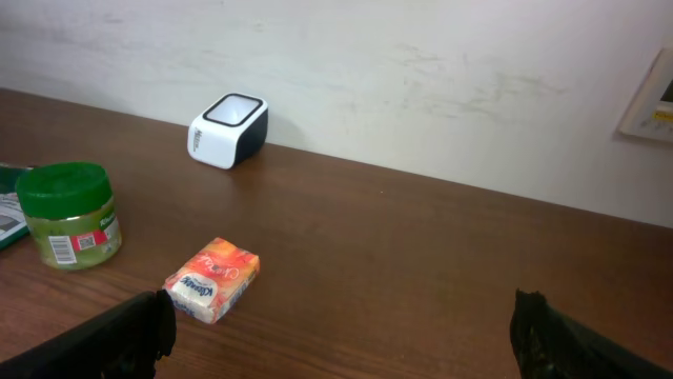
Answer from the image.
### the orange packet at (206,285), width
about 7.6cm

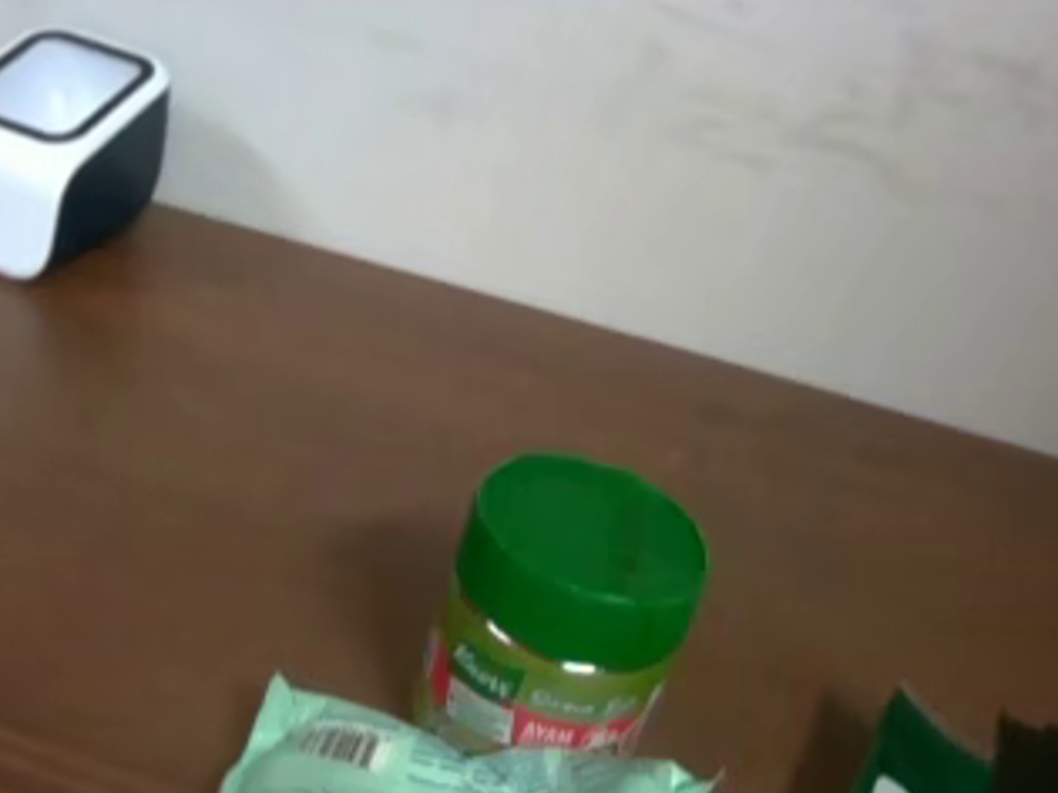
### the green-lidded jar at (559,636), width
about 5.8cm

